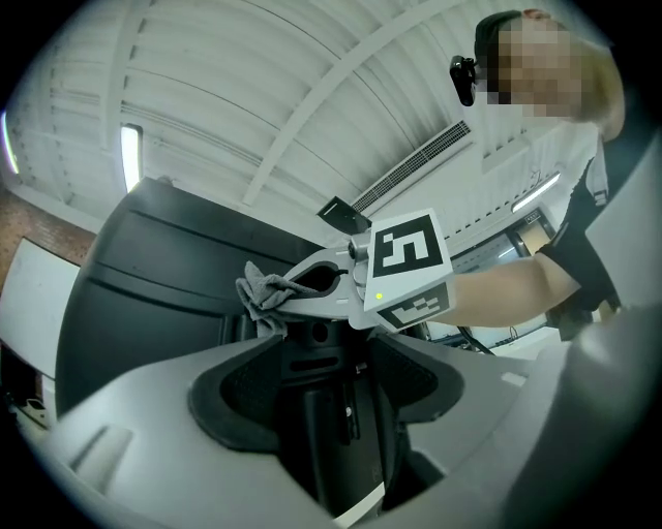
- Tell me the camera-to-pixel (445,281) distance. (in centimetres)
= 9
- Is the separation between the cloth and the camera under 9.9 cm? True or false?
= False.
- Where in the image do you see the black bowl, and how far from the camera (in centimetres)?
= Not in the image.
